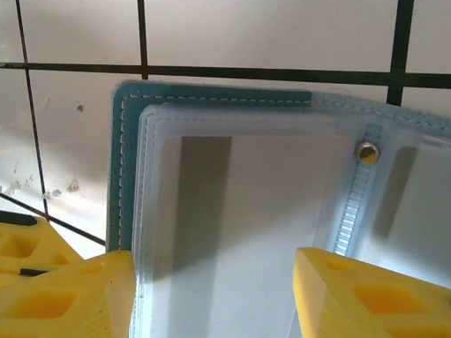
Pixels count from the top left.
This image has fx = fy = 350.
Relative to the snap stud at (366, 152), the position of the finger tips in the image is lower.
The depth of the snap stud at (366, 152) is 10.2 centimetres.
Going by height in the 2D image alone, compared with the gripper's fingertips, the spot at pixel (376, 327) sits lower.
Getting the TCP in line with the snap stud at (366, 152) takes 4.5 centimetres to the right and 2.3 centimetres up.
